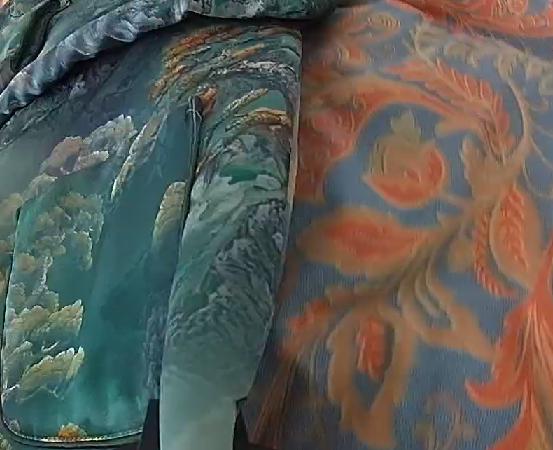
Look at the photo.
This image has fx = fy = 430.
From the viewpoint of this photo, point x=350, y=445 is 5.1 in away.
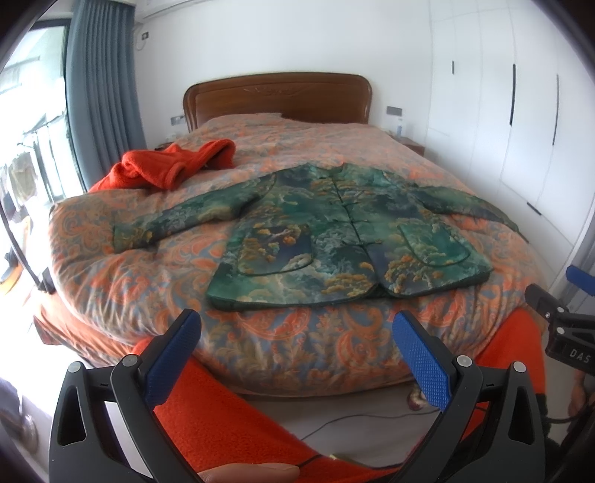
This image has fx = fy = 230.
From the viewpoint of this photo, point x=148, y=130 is 77.4 in away.
